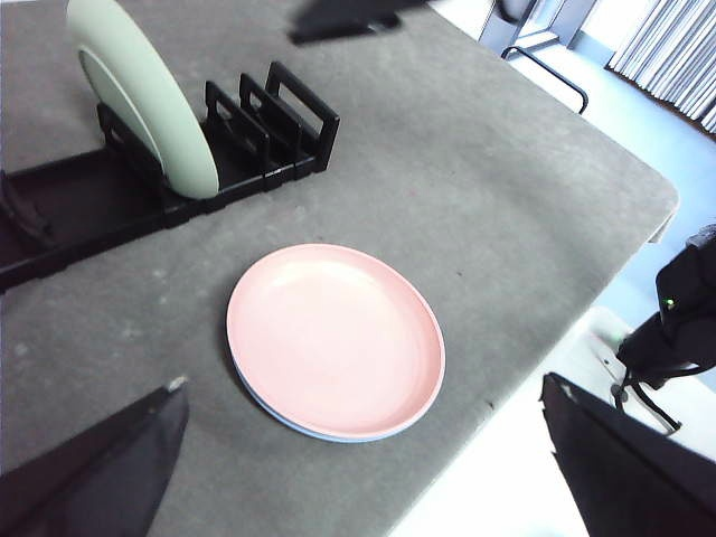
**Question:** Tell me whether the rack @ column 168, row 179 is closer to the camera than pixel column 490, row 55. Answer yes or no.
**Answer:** Yes

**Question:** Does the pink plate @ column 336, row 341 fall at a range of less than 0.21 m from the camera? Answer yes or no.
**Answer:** No

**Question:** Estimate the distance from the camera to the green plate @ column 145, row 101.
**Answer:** Roughly 0.379 m

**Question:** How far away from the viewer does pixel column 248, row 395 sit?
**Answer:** Roughly 0.430 m

